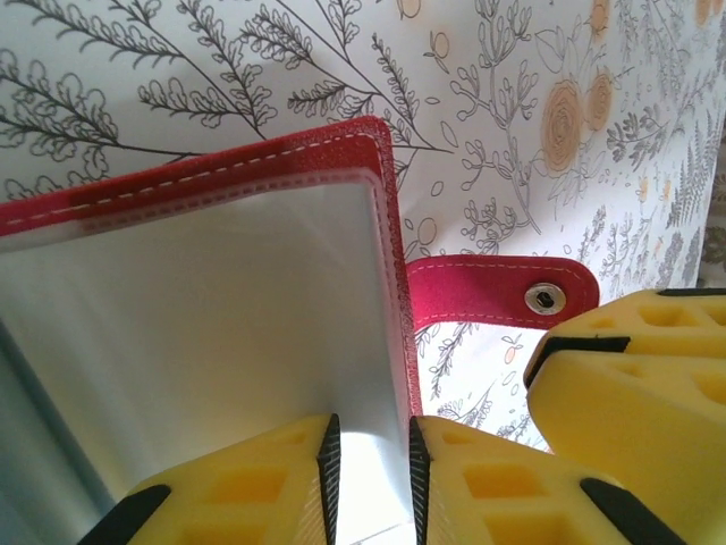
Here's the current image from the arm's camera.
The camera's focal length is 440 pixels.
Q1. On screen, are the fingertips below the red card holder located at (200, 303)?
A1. Yes.

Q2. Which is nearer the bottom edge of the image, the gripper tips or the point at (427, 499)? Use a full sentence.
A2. The point at (427, 499) is nearer the bottom of the image than the gripper tips.

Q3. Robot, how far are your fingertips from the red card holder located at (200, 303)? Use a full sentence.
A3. The red card holder sits 0.045 metres from the gripper's fingertips.

